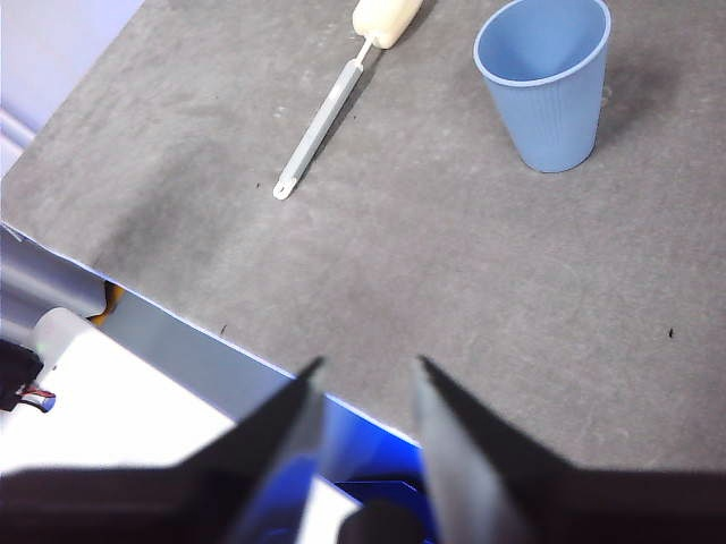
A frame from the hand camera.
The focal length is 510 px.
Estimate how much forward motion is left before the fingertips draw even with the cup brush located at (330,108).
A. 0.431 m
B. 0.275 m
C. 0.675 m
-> A
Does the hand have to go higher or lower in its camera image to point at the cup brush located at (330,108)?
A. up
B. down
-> A
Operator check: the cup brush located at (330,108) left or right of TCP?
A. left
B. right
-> A
